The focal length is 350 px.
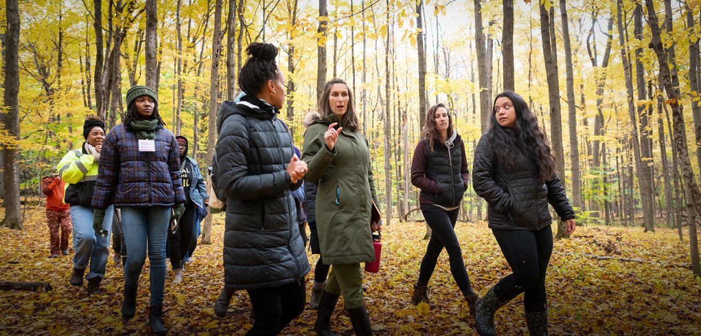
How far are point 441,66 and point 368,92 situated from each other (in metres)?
6.02

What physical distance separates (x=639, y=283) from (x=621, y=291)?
0.56 m

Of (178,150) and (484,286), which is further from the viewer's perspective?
(484,286)

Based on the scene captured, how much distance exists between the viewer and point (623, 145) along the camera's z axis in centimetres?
1998

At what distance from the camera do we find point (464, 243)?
8.32 meters

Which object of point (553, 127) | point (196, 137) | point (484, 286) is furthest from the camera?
point (196, 137)

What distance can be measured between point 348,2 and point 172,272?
12243 millimetres

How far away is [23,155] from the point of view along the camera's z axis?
61.5 ft

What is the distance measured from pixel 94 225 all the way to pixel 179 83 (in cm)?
1350

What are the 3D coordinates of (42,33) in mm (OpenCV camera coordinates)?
(-13382, -5829, 15156)

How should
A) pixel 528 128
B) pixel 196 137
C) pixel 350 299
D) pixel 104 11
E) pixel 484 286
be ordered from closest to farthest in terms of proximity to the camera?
1. pixel 350 299
2. pixel 528 128
3. pixel 484 286
4. pixel 104 11
5. pixel 196 137

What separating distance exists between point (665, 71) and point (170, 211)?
5.93 m

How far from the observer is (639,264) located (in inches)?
229

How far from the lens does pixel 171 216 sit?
3.60 meters

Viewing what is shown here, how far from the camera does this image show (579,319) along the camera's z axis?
11.3 feet

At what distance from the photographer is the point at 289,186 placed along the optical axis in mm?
2041

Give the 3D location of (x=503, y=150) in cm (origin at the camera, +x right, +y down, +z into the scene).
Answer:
(131, -15, 298)

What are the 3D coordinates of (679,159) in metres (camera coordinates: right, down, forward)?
(4.03, -0.10, 4.27)

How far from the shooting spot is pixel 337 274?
8.59 ft

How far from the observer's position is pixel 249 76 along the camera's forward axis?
2166 mm

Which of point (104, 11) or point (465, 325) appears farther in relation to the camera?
point (104, 11)

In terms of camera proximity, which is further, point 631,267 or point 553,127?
point 553,127

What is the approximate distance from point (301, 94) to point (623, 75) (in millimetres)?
14296
